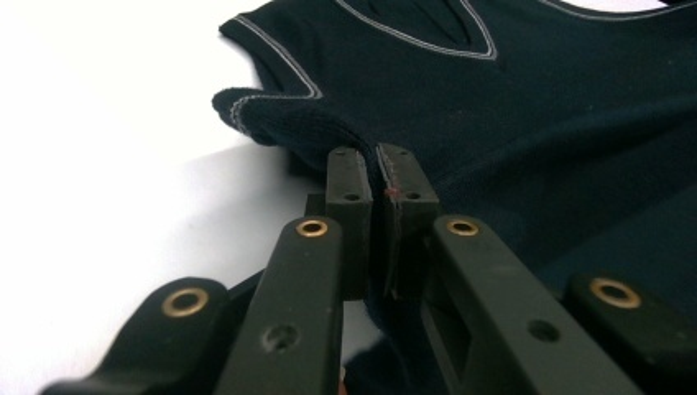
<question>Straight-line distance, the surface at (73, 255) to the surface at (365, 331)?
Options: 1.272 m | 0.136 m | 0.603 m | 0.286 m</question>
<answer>0.136 m</answer>
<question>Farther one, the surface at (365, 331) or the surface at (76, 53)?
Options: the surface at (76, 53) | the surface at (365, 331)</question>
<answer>the surface at (76, 53)</answer>
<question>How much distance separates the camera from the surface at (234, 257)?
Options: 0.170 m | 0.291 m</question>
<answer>0.170 m</answer>
